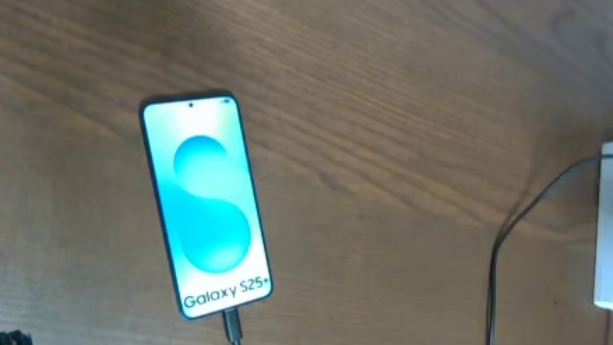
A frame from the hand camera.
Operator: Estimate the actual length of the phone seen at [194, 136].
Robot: around 16.1 centimetres
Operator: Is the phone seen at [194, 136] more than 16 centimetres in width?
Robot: nope
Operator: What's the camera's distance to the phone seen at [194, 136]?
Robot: around 32.8 centimetres
